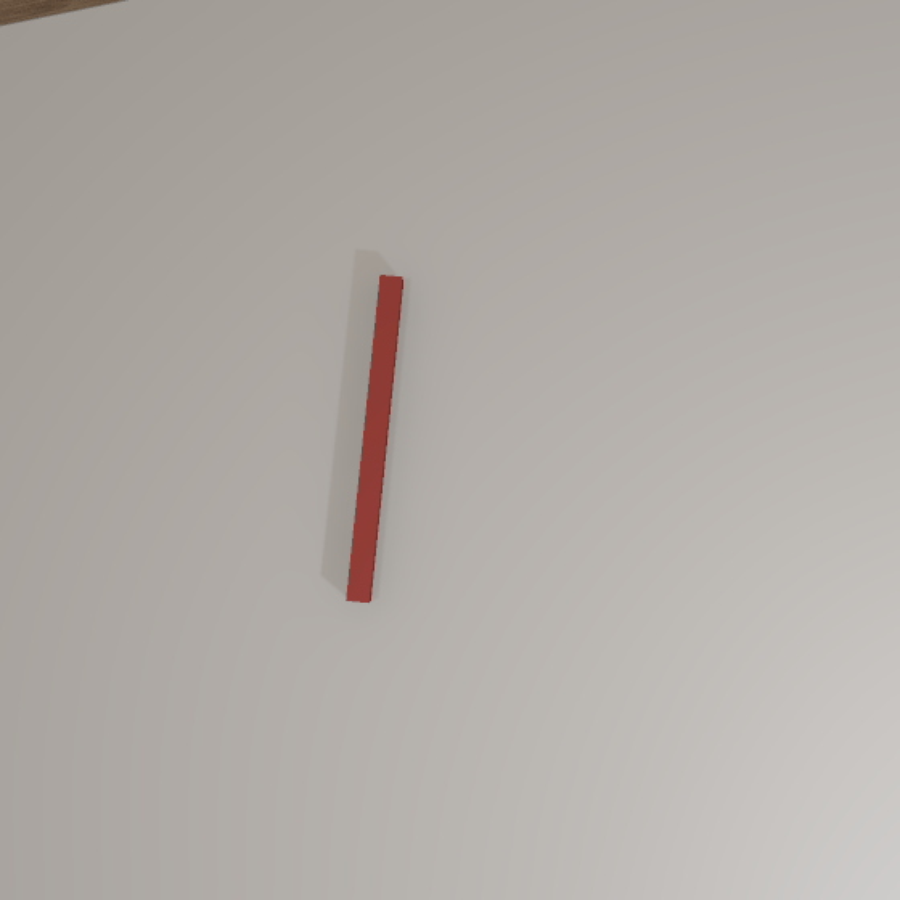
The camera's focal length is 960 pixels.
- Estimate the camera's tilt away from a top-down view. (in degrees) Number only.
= 4
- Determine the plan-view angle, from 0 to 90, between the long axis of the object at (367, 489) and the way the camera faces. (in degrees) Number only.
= 5
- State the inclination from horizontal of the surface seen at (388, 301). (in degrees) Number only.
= 0
